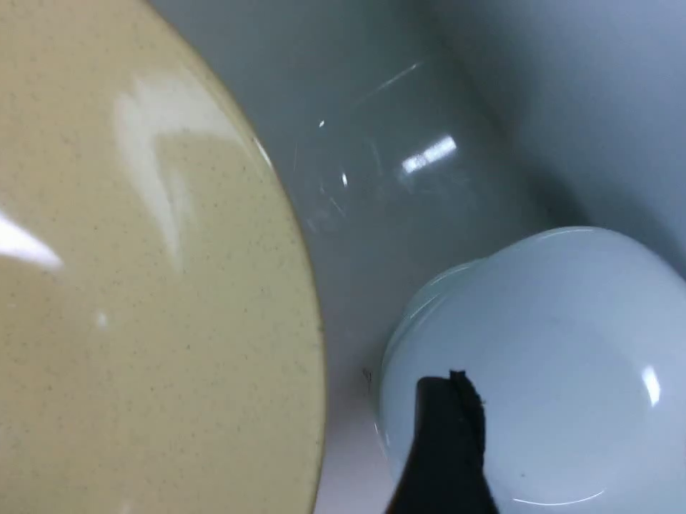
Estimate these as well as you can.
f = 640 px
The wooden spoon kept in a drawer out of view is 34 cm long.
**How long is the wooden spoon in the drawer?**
34 cm

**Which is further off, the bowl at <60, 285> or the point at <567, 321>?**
the point at <567, 321>

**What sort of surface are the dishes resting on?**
A smooth, shiny grey surface

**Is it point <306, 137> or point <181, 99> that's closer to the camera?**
point <181, 99>

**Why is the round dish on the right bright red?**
It isn't red; the dish on the right is white.

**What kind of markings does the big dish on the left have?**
It has small brown speckles scattered over its cream-yellow surface.

